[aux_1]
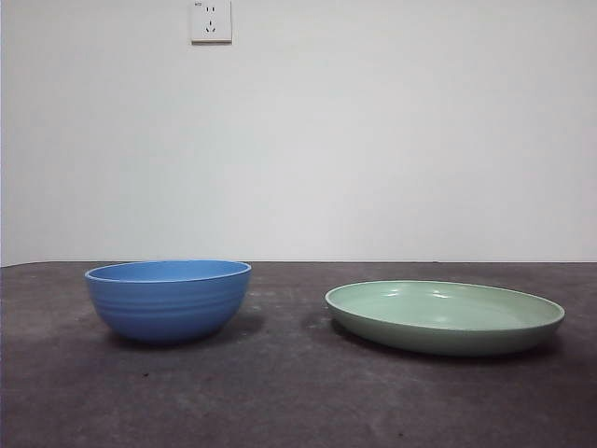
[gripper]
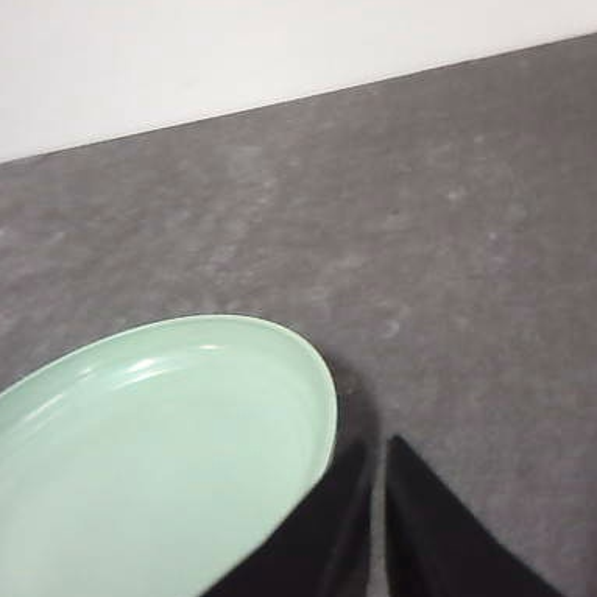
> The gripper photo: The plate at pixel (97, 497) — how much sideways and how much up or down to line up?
left by 0.119 m; down by 0.119 m
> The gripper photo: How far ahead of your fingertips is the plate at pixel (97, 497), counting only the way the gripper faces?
0.146 m
